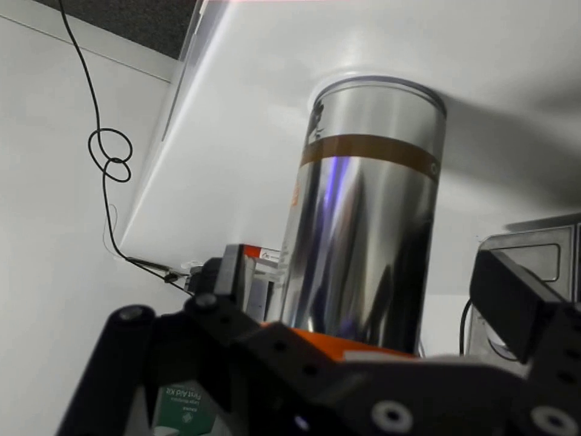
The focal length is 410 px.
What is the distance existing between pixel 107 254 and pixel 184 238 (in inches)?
37.26

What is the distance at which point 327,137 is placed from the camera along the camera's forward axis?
0.683 ft

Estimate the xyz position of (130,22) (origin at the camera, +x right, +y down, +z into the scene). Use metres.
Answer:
(-0.669, -0.818, 1.685)

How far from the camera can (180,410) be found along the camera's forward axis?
5.050 ft

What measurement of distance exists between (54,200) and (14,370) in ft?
2.076

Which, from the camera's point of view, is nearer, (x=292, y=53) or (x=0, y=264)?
(x=292, y=53)

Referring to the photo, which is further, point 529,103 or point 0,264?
point 0,264

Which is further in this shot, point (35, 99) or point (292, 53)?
point (35, 99)

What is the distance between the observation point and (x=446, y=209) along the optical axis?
0.368 meters

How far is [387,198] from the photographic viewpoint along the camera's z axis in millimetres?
189

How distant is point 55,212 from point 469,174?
5.308 feet

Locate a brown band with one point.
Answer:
(371, 150)

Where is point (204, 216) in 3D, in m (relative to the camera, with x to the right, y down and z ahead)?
(-0.124, -0.002, 0.587)

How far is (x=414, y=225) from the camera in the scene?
0.192 m

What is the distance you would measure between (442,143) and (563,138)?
0.067 metres

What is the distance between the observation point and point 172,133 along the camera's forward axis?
0.325m

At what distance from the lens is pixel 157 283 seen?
5.548ft

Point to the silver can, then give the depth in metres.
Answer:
[365, 230], 0.186 metres

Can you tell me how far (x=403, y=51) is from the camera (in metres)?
0.188
